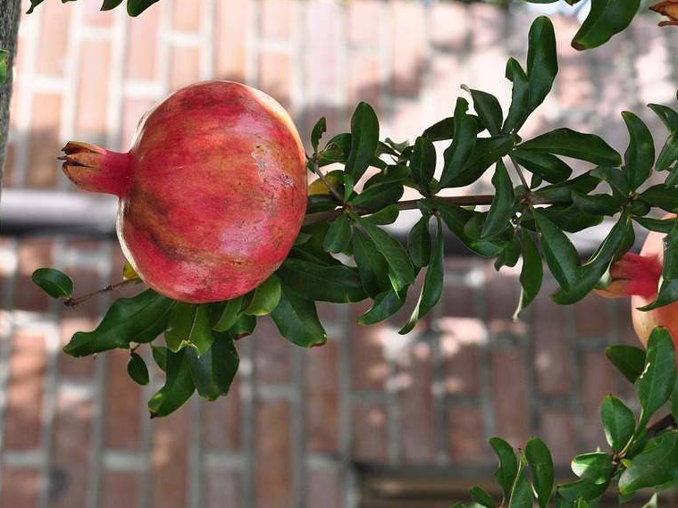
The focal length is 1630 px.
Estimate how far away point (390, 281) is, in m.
0.648
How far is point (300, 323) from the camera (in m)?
0.659
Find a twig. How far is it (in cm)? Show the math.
Location: (415, 203)
Edges: (304, 219), (562, 203)
Size in pixels = √((562 - 304)² + (219 - 203)²) = 258 px
Actual size ≈ 10.5 cm
Distance from the camera = focal length · actual size / size in pixels = 1630 · 10.5 / 258 = 66.3 cm
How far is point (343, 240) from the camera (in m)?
0.636
